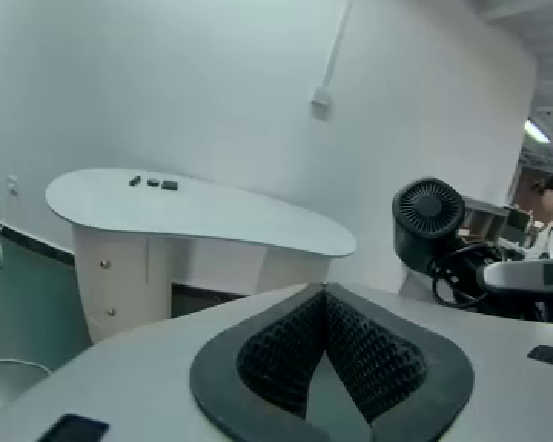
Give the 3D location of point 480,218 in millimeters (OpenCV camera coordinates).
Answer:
(1530, 53, 1379)

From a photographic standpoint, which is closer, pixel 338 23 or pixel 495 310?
pixel 495 310

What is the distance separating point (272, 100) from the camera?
1.070 m

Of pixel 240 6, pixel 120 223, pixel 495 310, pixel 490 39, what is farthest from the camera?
pixel 490 39

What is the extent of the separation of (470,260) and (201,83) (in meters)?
1.228

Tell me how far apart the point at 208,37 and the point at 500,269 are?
132.7 centimetres

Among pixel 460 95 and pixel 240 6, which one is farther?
pixel 460 95

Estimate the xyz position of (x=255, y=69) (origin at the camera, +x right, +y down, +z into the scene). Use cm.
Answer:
(-12.6, -74.2, 100.0)

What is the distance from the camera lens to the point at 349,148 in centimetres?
120.5

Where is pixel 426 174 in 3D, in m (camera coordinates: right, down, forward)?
(0.994, -0.283, 1.322)

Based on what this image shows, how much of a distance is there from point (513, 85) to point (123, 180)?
2.753 meters

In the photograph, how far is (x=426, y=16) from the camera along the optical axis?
883mm

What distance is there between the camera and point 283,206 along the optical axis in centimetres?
115.2

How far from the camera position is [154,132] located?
1078mm

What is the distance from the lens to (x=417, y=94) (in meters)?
1.098

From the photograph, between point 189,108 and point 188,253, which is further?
point 188,253

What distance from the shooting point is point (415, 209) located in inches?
8.10

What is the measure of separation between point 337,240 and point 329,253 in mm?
148

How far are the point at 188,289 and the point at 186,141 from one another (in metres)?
0.900

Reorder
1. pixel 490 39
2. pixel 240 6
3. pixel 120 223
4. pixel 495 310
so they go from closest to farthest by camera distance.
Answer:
1. pixel 495 310
2. pixel 120 223
3. pixel 240 6
4. pixel 490 39

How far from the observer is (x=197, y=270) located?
4.622 feet

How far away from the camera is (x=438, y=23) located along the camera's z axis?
903mm

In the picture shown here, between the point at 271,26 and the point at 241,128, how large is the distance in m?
0.550
